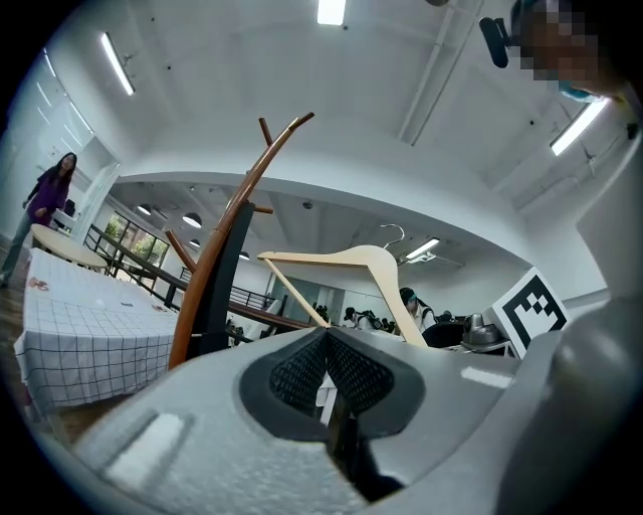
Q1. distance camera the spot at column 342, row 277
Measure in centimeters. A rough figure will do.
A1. 539 cm

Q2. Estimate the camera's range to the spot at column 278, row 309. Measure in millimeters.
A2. 5058 mm

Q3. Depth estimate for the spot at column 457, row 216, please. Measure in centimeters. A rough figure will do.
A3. 134 cm

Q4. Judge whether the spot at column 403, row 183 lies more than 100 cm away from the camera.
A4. yep

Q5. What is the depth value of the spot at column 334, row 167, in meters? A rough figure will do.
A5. 1.47 m

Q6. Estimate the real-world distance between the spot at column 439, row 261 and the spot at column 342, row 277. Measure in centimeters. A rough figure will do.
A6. 316 cm

